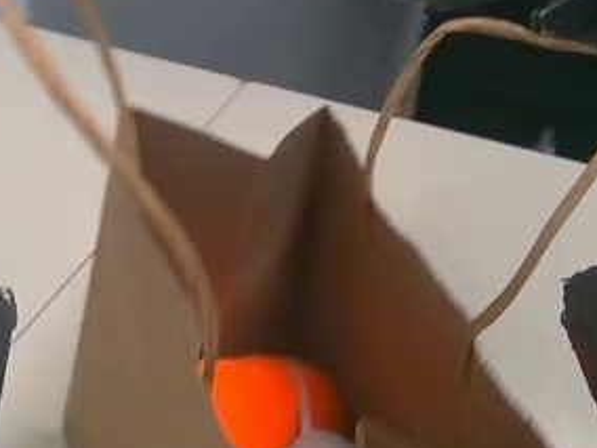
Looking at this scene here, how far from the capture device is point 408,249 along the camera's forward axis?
0.717ft

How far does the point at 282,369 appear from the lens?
0.951 ft

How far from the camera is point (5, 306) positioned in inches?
3.85

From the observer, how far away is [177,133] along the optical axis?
0.261 metres

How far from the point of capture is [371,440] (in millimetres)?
152

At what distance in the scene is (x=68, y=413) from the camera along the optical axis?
12.88 inches

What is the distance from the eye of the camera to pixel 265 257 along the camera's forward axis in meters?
0.292

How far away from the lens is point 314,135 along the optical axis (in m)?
0.276
